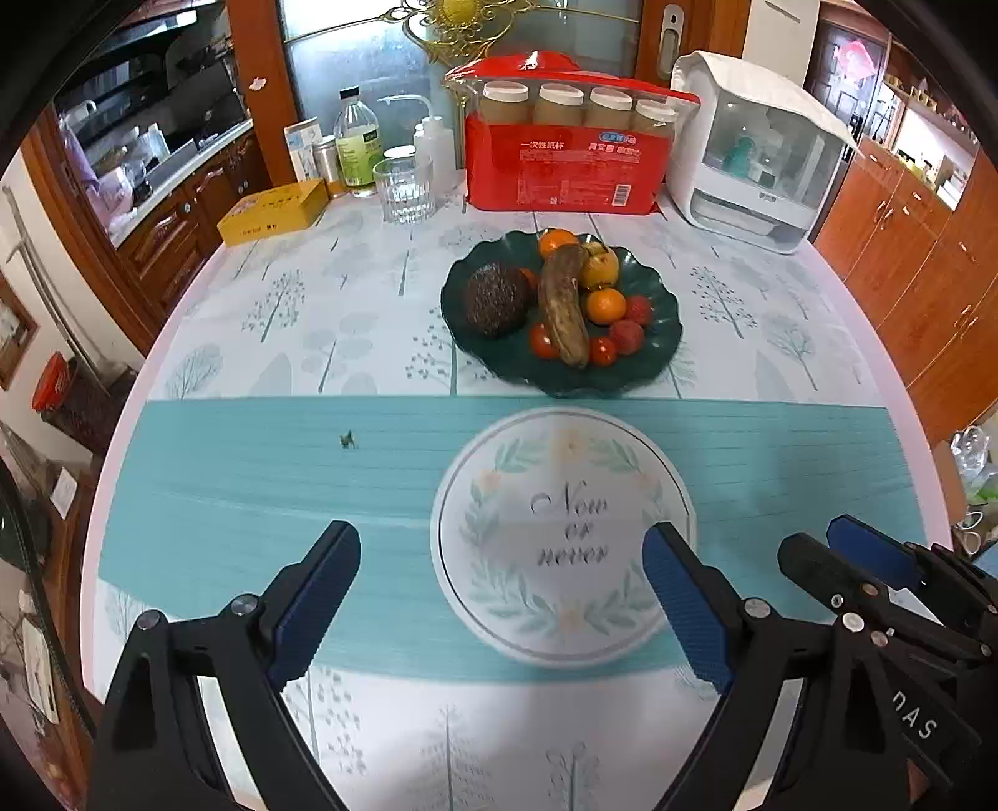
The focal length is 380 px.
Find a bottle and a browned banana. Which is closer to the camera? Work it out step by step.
Bottle: at (358, 141), depth ~ 44.8 cm
Browned banana: at (559, 277), depth ~ 31.0 cm
Depths: 31.0 < 44.8
Answer: browned banana
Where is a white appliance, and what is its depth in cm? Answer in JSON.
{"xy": [753, 161], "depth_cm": 37.9}
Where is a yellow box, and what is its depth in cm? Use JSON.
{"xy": [282, 209], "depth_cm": 45.8}
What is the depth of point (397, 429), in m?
0.32
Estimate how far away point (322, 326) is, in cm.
37.8
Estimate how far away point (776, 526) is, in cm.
26.6
